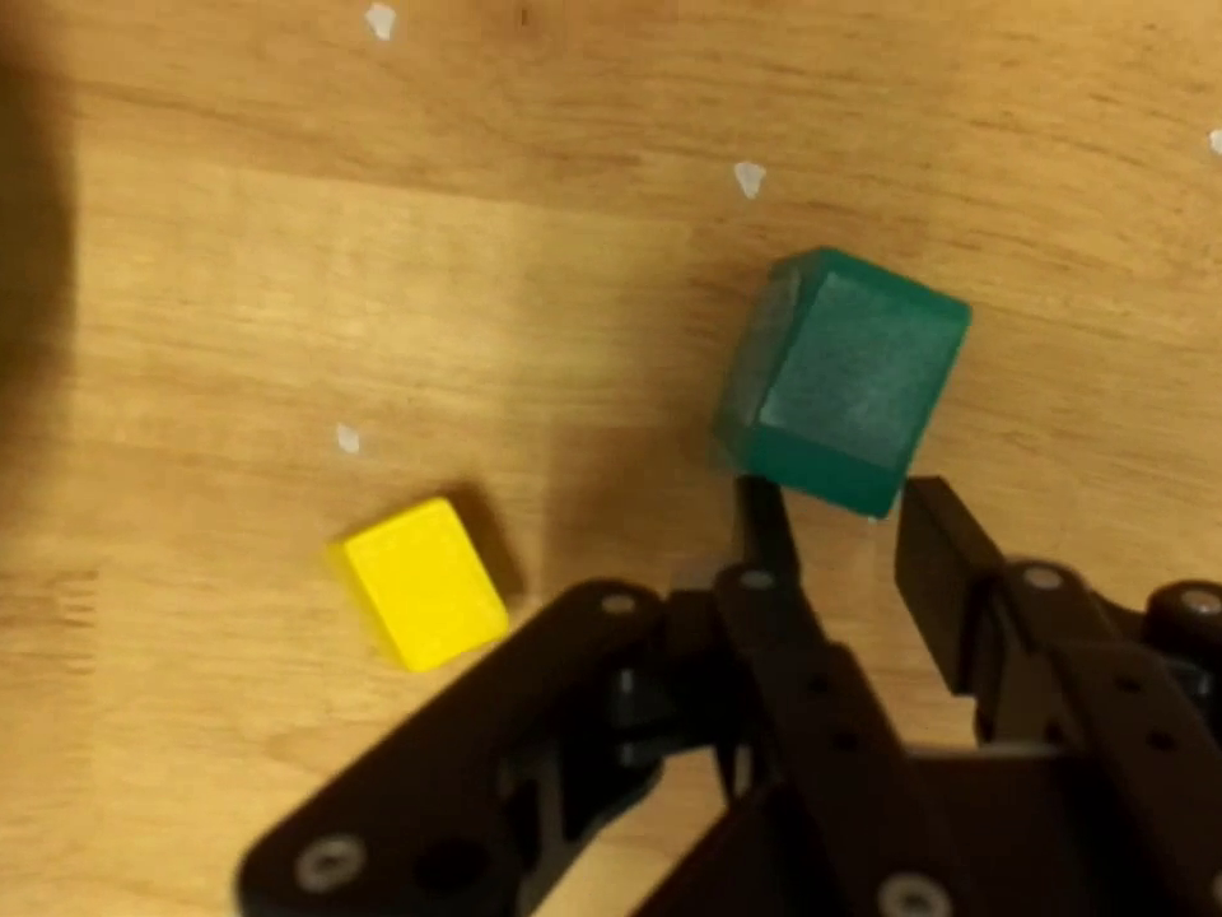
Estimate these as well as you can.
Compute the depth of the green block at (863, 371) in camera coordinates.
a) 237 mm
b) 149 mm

b

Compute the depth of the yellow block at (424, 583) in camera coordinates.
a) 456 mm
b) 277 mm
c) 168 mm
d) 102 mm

c

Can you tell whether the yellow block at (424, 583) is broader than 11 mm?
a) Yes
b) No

a

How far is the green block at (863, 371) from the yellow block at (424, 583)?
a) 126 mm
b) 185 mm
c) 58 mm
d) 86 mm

d

